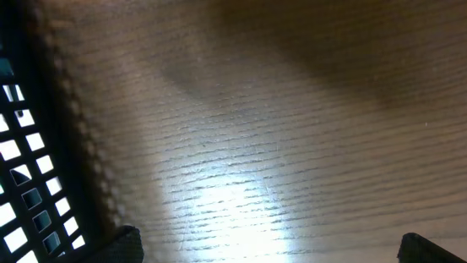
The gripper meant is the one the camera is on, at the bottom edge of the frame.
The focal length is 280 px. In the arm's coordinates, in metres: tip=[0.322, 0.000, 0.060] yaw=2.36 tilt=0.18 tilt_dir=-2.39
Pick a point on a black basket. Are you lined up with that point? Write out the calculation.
Black basket: at (25, 170)
Where the gripper would land: (267, 178)
Offset right in the picture: about -0.117 m
Offset up in the picture: about 0.015 m
Picture right, in the arm's axes = (cos(yaw), sin(yaw)) = (cos(2.36), sin(2.36)) = (-0.710, 0.704)
Picture up, in the arm's axes = (-sin(yaw), cos(yaw)) = (-0.704, -0.710)
Move = offset right * picture right + offset up * picture up = -0.117 * (-0.710, 0.704) + 0.015 * (-0.704, -0.710) = (0.073, -0.093) m
Target = tip + move = (0.322, 0.000) + (0.073, -0.093) = (0.395, -0.093) m
Distance to move = sqrt(0.073^2 + (-0.093)^2) = 0.118 m
Lined up (within 0.02 m)? 0.118 >= 0.02, so no
